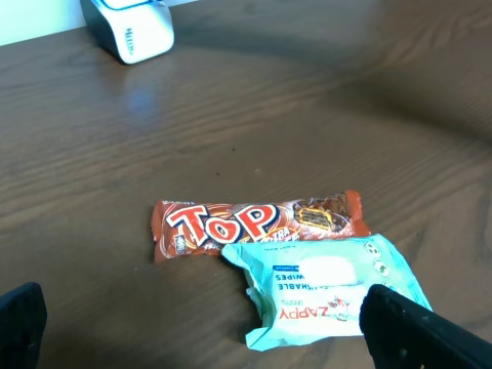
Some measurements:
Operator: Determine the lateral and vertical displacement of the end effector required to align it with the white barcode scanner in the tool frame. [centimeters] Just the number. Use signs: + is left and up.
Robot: [9, 6]
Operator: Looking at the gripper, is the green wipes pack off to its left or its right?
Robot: right
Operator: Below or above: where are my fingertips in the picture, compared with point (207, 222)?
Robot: below
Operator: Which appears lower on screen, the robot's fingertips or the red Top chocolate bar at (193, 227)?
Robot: the robot's fingertips
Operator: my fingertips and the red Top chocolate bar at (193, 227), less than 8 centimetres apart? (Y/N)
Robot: N
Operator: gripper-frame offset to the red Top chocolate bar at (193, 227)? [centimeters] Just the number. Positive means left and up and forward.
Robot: [1, -7, 15]
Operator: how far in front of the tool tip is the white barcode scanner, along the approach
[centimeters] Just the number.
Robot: 39
